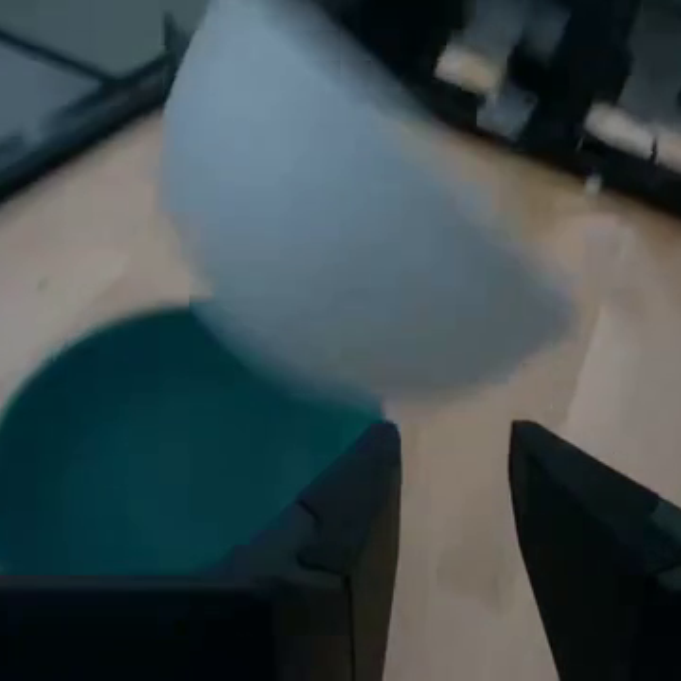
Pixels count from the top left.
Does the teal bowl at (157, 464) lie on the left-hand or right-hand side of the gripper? left
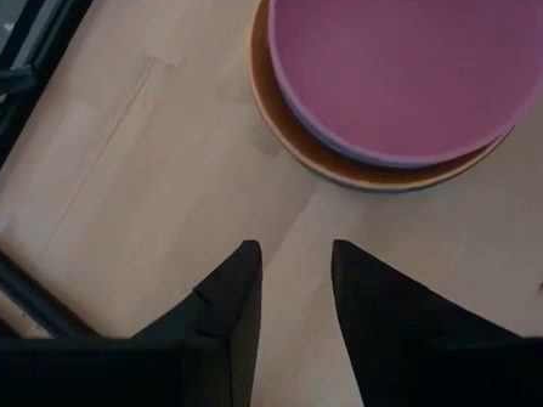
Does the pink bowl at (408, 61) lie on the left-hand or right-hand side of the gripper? right
